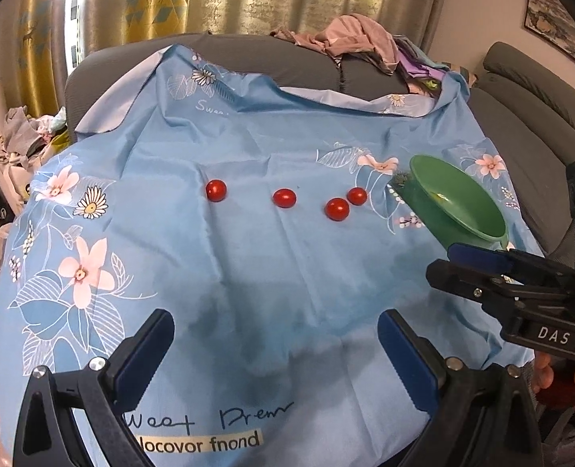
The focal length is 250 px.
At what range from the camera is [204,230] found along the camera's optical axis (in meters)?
0.24

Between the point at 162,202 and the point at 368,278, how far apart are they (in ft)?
0.88

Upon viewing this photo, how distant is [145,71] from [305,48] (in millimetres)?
428

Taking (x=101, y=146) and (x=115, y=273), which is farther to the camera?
(x=101, y=146)

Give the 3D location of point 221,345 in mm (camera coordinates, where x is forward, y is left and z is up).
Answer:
(183, 54, -93)

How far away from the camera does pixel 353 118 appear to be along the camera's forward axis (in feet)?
2.04

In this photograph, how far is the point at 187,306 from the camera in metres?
0.20

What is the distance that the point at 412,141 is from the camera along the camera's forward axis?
60.6 cm

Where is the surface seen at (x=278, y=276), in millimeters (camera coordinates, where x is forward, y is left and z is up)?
(253, 9, -45)

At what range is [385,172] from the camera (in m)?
0.37

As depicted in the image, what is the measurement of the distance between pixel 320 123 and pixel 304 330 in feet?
1.63

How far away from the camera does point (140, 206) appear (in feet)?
0.90

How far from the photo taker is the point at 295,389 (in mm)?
156

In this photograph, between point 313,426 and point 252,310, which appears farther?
point 252,310

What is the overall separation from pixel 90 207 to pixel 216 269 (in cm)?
22.7

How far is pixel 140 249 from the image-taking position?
232 mm

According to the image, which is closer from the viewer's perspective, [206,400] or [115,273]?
[206,400]
